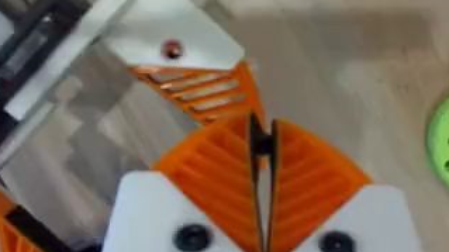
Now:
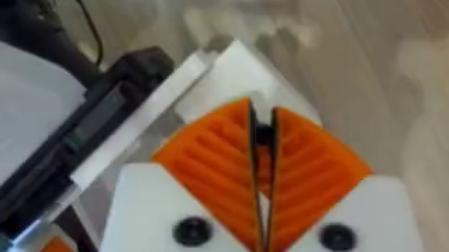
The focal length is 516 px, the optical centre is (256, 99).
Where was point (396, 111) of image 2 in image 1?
[320, 76]
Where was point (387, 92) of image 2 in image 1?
[311, 58]
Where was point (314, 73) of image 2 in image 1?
[242, 44]
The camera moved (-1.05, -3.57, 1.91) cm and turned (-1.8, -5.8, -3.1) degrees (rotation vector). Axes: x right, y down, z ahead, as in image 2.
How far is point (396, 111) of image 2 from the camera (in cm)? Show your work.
Match in image 1: (320, 76)
Lens distortion: small
With the camera's turn undone = (320, 76) rotated by (1.8, 5.8, 3.1) degrees = (376, 64)
Shift in y = 64 − 111 = -47 px
Pixels from centre = 64 − 99 = -35 px
Depth = (focal length × move down − pixels from centre × move ahead) ÷ shift = (516 × (-3.57) − (-35) × 1.91) ÷ (-47) = (-1842.12 − (-66.85)) ÷ (-47) = -1775.27 ÷ (-47) = 37.8 cm
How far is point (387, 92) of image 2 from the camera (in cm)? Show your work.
Match in image 1: (311, 58)
Lens distortion: small
With the camera's turn undone = (311, 58) rotated by (1.8, 5.8, 3.1) degrees = (367, 45)
Shift in y = 45 − 92 = -47 px
Pixels from centre = 45 − 99 = -54 px
Depth = (focal length × move down − pixels from centre × move ahead) ÷ shift = (516 × (-3.57) − (-54) × 1.91) ÷ (-47) = (-1842.12 − (-103.14)) ÷ (-47) = -1738.98 ÷ (-47) = 37.0 cm
